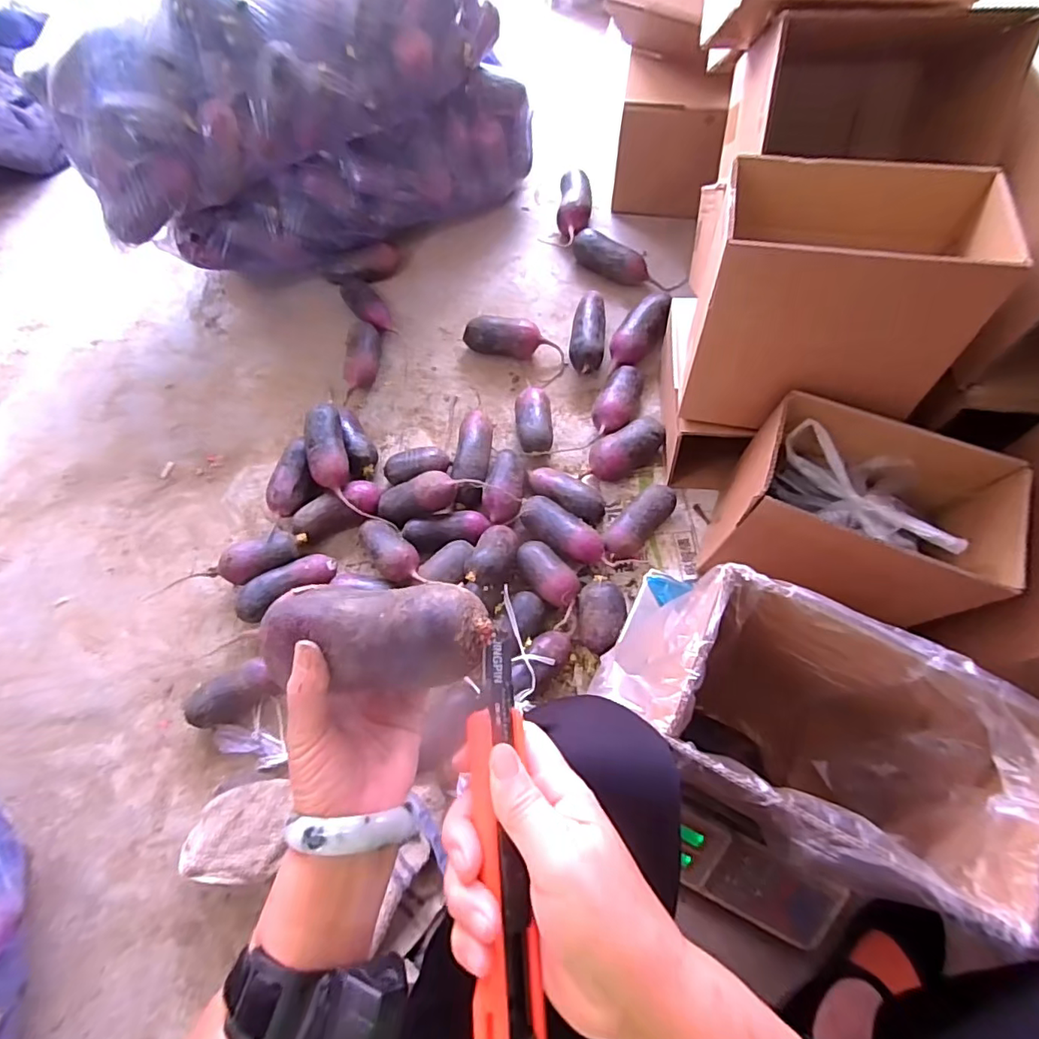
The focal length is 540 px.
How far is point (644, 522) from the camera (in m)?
0.773
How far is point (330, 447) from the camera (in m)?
0.789
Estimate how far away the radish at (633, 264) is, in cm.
100.5
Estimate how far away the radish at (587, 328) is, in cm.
94.7
